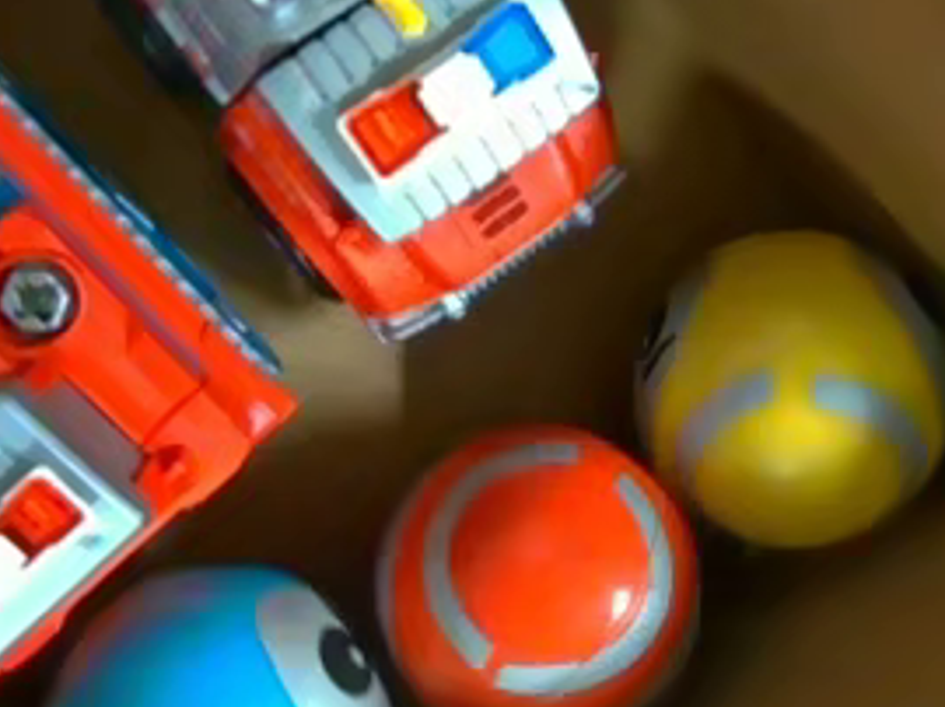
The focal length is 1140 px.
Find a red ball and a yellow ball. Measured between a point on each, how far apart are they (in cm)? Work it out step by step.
Red ball: pixel (540, 561), depth ≈ 18.4 cm
Yellow ball: pixel (796, 369), depth ≈ 18.4 cm
Gap across the image ≈ 5.2 cm
Depth gap = 18.4 - 18.4 = 0.0 cm
Straight-line distance = √(gap across the image² + depth gap²) = √(5.2² + 0.0²) = 5.2 cm
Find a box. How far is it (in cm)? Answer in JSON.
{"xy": [859, 99], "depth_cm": 18.0}
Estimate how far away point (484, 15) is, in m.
0.15
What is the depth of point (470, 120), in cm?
14.7
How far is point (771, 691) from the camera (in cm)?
19.0
